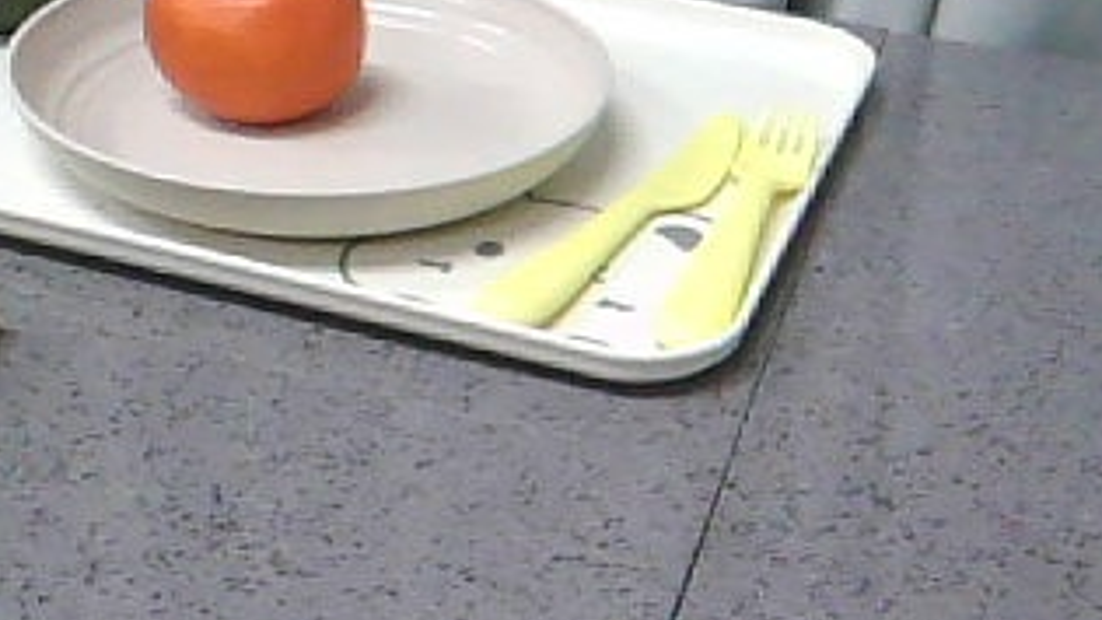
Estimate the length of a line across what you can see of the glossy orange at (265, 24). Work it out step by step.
True span ~ 7.1 cm
Endpoints: (145, 24), (365, 24)
Span in the image = 365 - 145 = 220 px
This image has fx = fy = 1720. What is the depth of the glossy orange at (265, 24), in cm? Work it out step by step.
Distance from the camera = focal length * true span / span in the image = 1720 * 7.1 / 220 = 55.5 cm
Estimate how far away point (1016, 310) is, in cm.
53.7
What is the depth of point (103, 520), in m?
0.42
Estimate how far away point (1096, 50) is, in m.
0.73
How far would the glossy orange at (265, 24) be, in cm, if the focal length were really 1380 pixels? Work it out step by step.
Distance from the camera = focal length * true span / span in the image = 1380 * 7.1 / 220 = 44.5 cm
